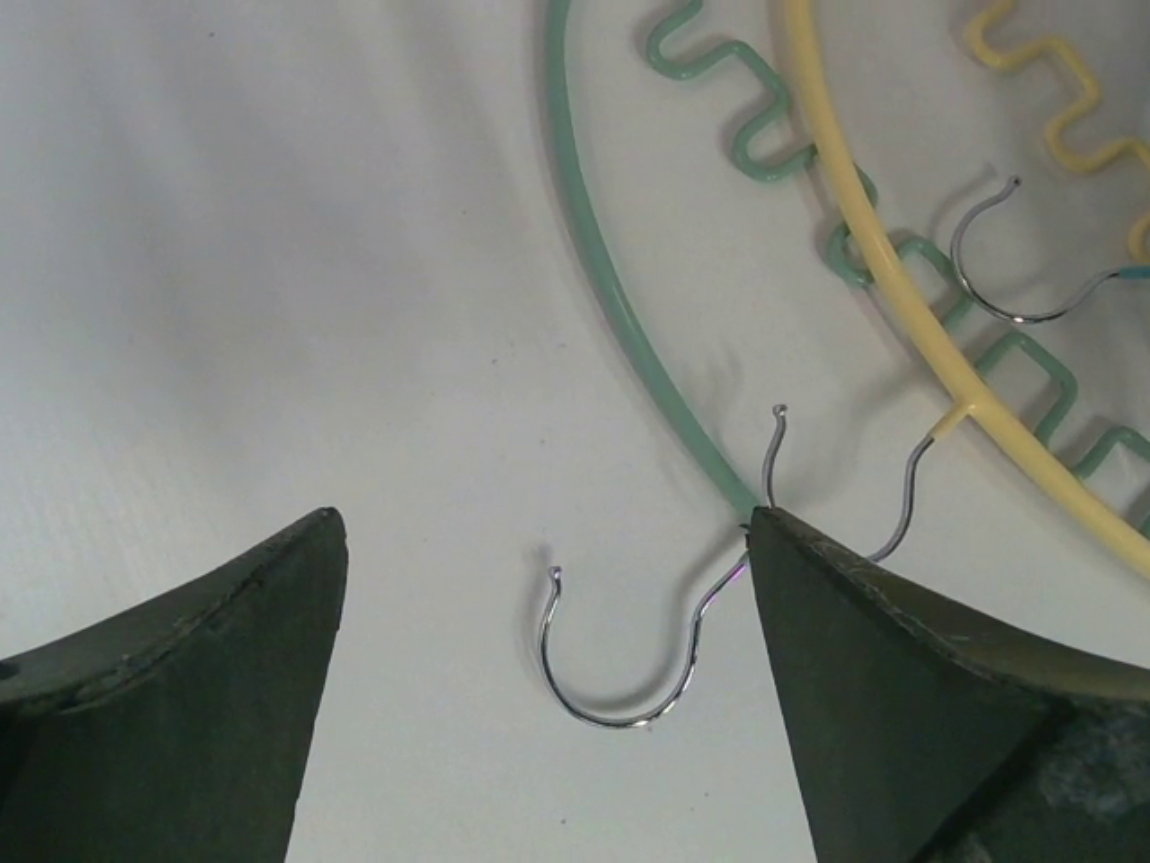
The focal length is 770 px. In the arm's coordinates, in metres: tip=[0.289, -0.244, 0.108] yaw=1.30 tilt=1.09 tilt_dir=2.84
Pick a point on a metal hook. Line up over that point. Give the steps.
Metal hook: at (638, 720)
Going straight down, the gripper lands at: (528, 554)
Offset right in the image ≈ 0.034 m
Offset up in the image ≈ -0.051 m
Image right, in the arm's axes = (cos(yaw), sin(yaw)) = (cos(1.30), sin(1.30)) = (0.267, 0.964)
Image up, in the arm's axes = (-sin(yaw), cos(yaw)) = (-0.964, 0.267)
Move = offset right × image right + offset up × image up = 0.034 × (0.267, 0.964) + (-0.051) × (-0.964, 0.267) = (0.058, 0.019) m
Target = tip + move = (0.289, -0.244) + (0.058, 0.019) = (0.347, -0.225) m
Distance to move = √(0.058² + 0.019²) = 0.061 m
Lined up before the move (within 0.02 m)? 0.061 ≥ 0.02, so no
